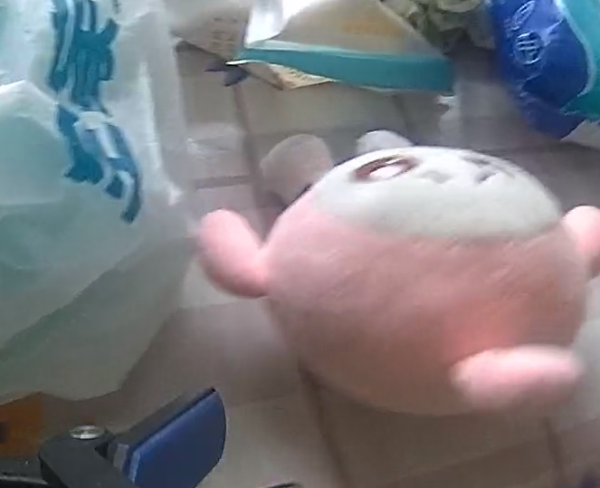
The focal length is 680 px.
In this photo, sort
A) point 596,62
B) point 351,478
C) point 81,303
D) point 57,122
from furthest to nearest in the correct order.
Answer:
point 596,62 → point 351,478 → point 81,303 → point 57,122

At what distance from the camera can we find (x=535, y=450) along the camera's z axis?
0.213 m

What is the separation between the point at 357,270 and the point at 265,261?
34 millimetres

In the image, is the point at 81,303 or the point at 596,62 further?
the point at 596,62

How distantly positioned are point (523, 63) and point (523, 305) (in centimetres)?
13.0

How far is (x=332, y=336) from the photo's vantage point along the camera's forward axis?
185 mm

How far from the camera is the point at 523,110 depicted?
0.917ft

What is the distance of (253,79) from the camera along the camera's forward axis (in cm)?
29.6

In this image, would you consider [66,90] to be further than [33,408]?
No

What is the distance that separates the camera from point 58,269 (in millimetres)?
148

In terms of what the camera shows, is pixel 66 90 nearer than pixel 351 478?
Yes

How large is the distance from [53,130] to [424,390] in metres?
0.119

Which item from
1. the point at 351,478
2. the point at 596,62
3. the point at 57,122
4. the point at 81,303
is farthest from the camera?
the point at 596,62

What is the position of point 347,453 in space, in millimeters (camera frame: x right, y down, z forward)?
(14, 67, 209)

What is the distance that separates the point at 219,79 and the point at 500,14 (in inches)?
5.12

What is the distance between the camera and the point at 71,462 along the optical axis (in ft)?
0.288

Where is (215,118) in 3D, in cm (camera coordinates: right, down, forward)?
(-3.7, -5.2, 28.1)

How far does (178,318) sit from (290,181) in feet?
0.227

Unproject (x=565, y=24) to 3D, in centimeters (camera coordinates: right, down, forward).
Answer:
(10.9, -9.4, 25.8)

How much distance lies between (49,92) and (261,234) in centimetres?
12.6

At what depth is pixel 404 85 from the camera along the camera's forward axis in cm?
27.9

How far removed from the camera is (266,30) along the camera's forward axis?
241mm

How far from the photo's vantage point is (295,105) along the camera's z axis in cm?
29.0
